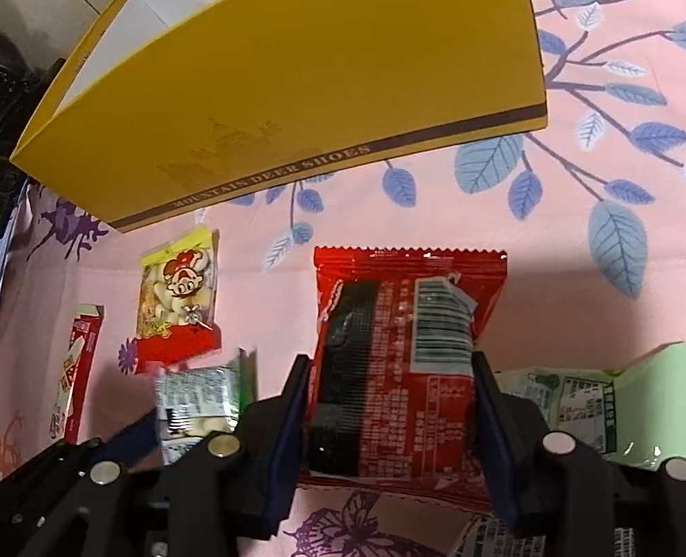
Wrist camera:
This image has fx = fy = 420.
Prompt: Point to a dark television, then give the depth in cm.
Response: No dark television in view, so I can't say.

Prompt: Give the 3D distance separating the red packet at column 397, row 358 and point column 203, row 405. (in cm) Roughly is fine. Tell me briefly.
Response: It comes to 12cm.

Prompt: Estimate the distance from the camera to point column 344, row 496. (in cm) Roughly is fine. Tell me briefly.
Response: About 16cm.

